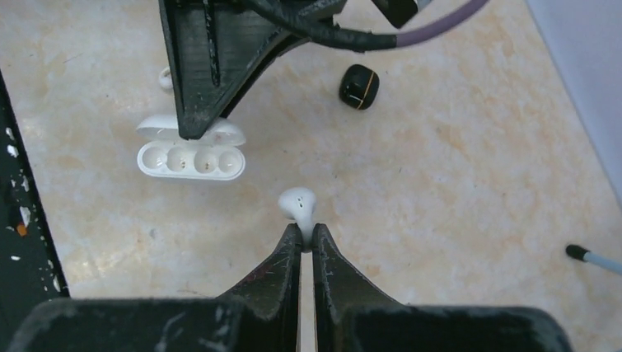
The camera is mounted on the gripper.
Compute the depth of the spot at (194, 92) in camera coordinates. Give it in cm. 20.6 cm
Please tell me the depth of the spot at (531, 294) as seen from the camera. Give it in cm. 44.6 cm
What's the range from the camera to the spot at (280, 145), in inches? 15.6 in
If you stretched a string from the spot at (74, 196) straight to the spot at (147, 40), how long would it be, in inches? 6.9 in
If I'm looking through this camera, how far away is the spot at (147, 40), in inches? 15.0 in
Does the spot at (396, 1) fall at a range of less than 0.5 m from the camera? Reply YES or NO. YES
